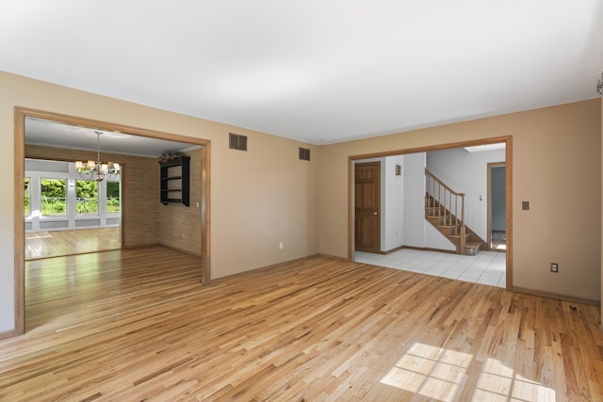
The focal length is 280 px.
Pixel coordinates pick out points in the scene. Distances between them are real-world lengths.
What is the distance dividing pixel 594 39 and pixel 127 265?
704cm

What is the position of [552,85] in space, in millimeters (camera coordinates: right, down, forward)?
(2700, -1246, 2971)

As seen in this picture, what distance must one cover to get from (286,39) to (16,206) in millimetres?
3077

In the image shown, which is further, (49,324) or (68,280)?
(68,280)

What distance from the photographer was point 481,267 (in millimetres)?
5277

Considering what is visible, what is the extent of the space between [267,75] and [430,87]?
1.78 meters

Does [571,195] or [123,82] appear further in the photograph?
[571,195]

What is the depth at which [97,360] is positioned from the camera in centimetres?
226

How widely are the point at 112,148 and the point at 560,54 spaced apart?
8052mm

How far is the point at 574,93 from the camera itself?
3209 millimetres

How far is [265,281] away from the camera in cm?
441

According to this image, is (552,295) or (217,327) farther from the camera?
(552,295)

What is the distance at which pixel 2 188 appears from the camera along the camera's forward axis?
2.67 meters

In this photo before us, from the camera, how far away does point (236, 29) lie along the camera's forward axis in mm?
2025

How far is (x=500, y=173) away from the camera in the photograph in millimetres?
10117

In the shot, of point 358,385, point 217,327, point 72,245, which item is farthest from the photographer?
point 72,245

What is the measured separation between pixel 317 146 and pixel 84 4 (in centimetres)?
481

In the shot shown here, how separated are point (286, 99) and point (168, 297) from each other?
3.03 m

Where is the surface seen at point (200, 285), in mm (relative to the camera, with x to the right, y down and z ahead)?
(-1542, 1291, 4207)

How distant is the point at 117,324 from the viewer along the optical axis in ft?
9.53

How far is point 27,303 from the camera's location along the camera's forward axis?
11.4ft

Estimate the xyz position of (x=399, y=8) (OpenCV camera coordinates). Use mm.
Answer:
(631, -1249, 1787)

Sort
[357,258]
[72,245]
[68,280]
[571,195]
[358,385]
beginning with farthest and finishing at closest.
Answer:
[72,245], [357,258], [68,280], [571,195], [358,385]
